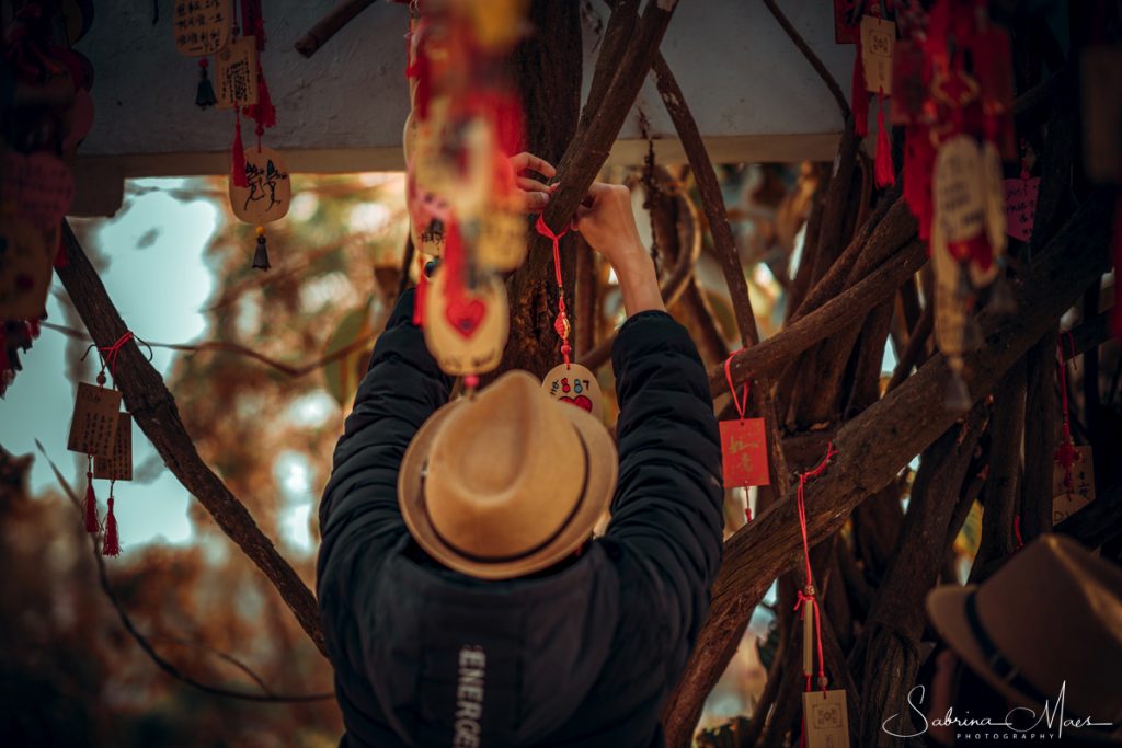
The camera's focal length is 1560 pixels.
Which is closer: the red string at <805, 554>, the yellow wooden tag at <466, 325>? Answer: The yellow wooden tag.
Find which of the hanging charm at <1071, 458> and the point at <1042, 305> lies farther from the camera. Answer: The hanging charm at <1071, 458>.
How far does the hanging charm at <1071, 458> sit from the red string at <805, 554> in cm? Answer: 63 centimetres.
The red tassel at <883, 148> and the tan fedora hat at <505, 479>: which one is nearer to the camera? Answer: The tan fedora hat.
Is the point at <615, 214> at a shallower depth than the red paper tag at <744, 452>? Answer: Yep.
